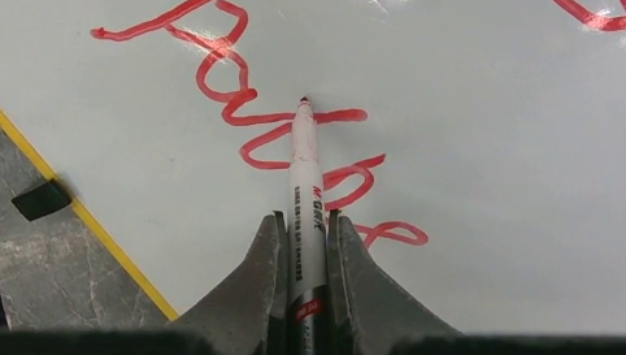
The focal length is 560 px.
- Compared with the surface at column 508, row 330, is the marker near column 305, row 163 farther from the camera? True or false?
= False.
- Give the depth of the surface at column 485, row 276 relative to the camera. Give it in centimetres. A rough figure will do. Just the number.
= 20
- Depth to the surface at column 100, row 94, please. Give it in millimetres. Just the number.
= 213
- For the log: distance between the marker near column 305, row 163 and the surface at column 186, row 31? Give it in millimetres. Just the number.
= 66
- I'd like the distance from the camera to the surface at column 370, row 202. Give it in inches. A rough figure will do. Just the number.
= 8
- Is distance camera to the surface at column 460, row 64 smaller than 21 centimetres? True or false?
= True.
